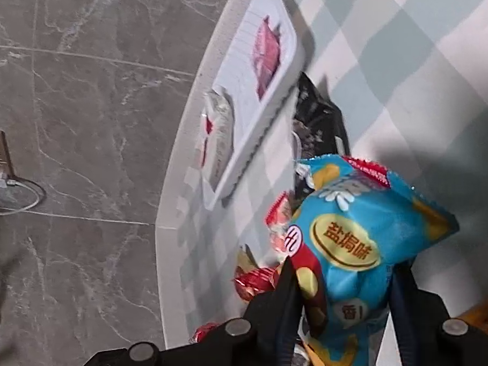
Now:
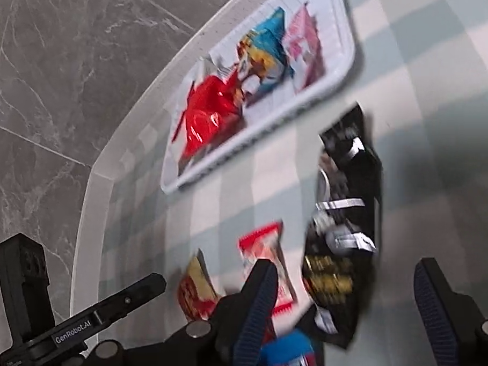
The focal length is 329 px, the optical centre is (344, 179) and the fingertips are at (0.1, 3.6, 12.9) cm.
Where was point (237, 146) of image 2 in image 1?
[248, 149]
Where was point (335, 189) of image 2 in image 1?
[304, 141]
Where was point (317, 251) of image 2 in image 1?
[302, 192]
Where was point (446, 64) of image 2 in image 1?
[364, 10]
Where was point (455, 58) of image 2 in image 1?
[369, 3]
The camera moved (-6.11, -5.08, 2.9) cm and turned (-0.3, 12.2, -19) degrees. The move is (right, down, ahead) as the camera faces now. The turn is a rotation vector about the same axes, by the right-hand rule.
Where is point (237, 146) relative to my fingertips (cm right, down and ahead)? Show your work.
Same point in image 1: (248, 149)
Lens distortion: small
Without the rotation = (248, 149) rotated by (0.3, -12.2, 19) degrees = (184, 100)
Shift in x = 184 - 237 = -53 px
Pixels from centre = 184 - 344 = -160 px
Depth = (focal length * move right - pixels from centre * move ahead) / shift = (329 * (-6.11) - (-160) * 2.9) / (-53) = (-2010.19 - (-464)) / (-53) = -1546.19 / (-53) = 29.2 cm
Right of the camera ≈ -9.9 cm
Down from the camera ≈ -3.1 cm
Offset = (right, down, depth) - fingertips = (-9.9, -3.1, 29.2) - (0.1, 3.6, 12.9) = (-10.0, -6.7, 16.3) cm
Between the fingers? no
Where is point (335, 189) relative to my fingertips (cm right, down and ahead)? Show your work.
Same point in image 1: (304, 141)
Lens distortion: small
Without the rotation = (304, 141) rotated by (0.3, -12.2, 19) degrees = (247, 114)
Shift in x = 247 - 335 = -88 px
Pixels from centre = 247 - 344 = -97 px
Depth = (focal length * move right - pixels from centre * move ahead) / shift = (329 * (-6.11) - (-97) * 2.9) / (-88) = (-2010.19 - (-281.3)) / (-88) = -1728.89 / (-88) = 19.6 cm
Right of the camera = (x - centre x) * depth / focal length = (335 - 344) * 19.6 / 329 = -0.5 cm
Down from the camera = (y - centre y) * depth / focal length = (189 - 179) * 19.6 / 329 = 0.6 cm
Offset = (right, down, depth) - fingertips = (-0.5, 0.6, 19.6) - (0.1, 3.6, 12.9) = (-0.6, -3.0, 6.7) cm
Between the fingers? no
